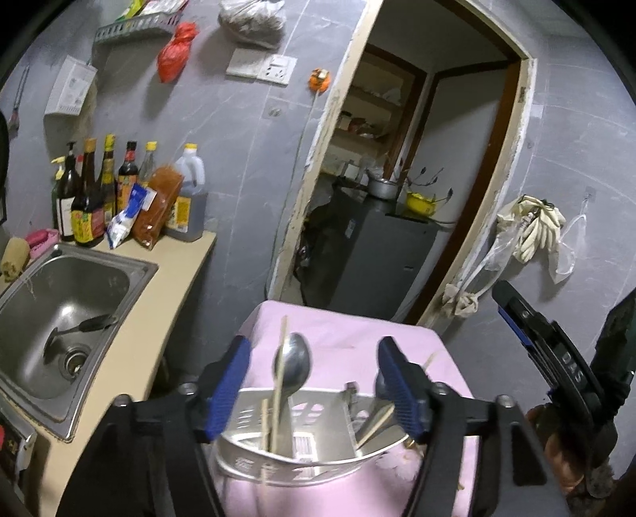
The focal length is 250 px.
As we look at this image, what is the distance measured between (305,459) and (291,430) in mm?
111

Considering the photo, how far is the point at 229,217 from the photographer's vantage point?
673mm

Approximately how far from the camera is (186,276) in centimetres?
47.6

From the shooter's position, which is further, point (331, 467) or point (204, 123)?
point (204, 123)

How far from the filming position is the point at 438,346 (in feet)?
1.83

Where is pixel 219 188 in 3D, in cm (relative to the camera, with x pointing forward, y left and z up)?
(62.3, 26.7, 24.9)

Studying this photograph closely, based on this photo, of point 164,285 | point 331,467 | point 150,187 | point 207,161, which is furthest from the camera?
point 207,161

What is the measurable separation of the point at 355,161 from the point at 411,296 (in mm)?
1189

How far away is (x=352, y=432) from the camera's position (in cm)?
20.6

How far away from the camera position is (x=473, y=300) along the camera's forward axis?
2.709 feet

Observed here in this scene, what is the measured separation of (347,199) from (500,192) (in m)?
0.81

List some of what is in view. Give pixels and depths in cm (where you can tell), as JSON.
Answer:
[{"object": "white slotted utensil basket", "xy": [294, 461], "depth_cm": 15.1}, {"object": "open doorway", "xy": [398, 179]}, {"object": "pink-covered table", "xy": [350, 338], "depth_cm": 47.8}, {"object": "beige counter", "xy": [159, 318], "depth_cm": 35.6}, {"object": "mop", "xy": [529, 227]}, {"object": "spoon", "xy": [292, 366], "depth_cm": 21.3}]

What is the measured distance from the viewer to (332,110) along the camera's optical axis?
56.5cm

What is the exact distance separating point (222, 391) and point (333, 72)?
2.399 feet

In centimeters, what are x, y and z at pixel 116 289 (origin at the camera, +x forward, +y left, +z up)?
(36.7, 38.9, -2.5)

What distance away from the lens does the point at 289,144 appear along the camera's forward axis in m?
0.59

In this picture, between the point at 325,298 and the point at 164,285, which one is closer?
the point at 164,285

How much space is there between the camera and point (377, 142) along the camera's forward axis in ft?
5.91
